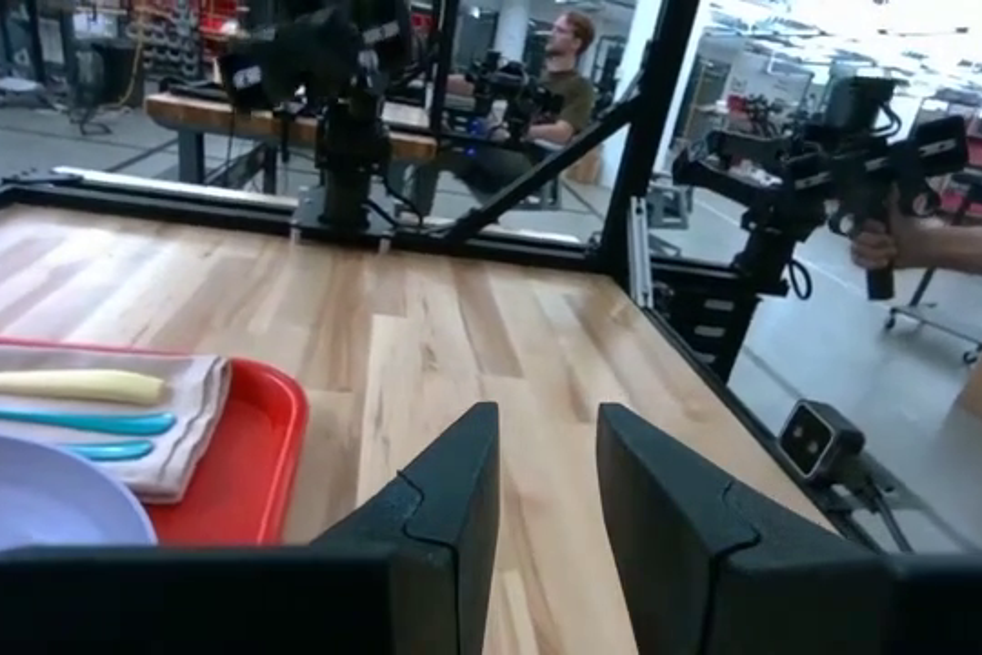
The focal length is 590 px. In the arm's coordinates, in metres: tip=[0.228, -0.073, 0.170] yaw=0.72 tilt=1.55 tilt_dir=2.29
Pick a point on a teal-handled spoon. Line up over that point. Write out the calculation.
Teal-handled spoon: at (111, 424)
Spot straight below the gripper: below the image
Gap right in the image: about -0.215 m
Gap up in the image: about 0.206 m
Image right, in the arm's axes = (cos(yaw), sin(yaw)) = (cos(0.72), sin(0.72)) = (0.752, 0.659)
Image up, in the arm's axes = (-sin(yaw), cos(yaw)) = (-0.659, 0.752)
Move = gap right * image right + gap up * image up = -0.215 * (0.752, 0.659) + 0.206 * (-0.659, 0.752) = (-0.297, 0.013) m
New position = tip + move = (0.228, -0.073) + (-0.297, 0.013) = (-0.069, -0.060) m
Length of the move = sqrt((-0.297)^2 + 0.013^2) = 0.297 m
Lined up already (within 0.02 m)? 0.297 >= 0.02, so no
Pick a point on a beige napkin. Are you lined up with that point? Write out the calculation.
Beige napkin: at (197, 373)
Spot straight below the gripper: below the image
Gap right in the image: about -0.188 m
Gap up in the image: about 0.254 m
Image right, in the arm's axes = (cos(yaw), sin(yaw)) = (cos(0.72), sin(0.72)) = (0.752, 0.659)
Image up, in the arm's axes = (-sin(yaw), cos(yaw)) = (-0.659, 0.752)
Move = gap right * image right + gap up * image up = -0.188 * (0.752, 0.659) + 0.254 * (-0.659, 0.752) = (-0.309, 0.067) m
New position = tip + move = (0.228, -0.073) + (-0.309, 0.067) = (-0.081, -0.006) m
Length of the move = sqrt((-0.309)^2 + 0.067^2) = 0.316 m
Lined up (within 0.02 m)? 0.316 >= 0.02, so no
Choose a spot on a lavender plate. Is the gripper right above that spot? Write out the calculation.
Lavender plate: at (59, 503)
Spot straight below the gripper: below the image
Gap right in the image: about -0.190 m
Gap up in the image: about 0.126 m
Image right, in the arm's axes = (cos(yaw), sin(yaw)) = (cos(0.72), sin(0.72)) = (0.752, 0.659)
Image up, in the arm's axes = (-sin(yaw), cos(yaw)) = (-0.659, 0.752)
Move = gap right * image right + gap up * image up = -0.190 * (0.752, 0.659) + 0.126 * (-0.659, 0.752) = (-0.226, -0.030) m
New position = tip + move = (0.228, -0.073) + (-0.226, -0.030) = (0.002, -0.103) m
Length of the move = sqrt((-0.226)^2 + (-0.030)^2) = 0.228 m
Lined up (within 0.02 m)? 0.228 >= 0.02, so no
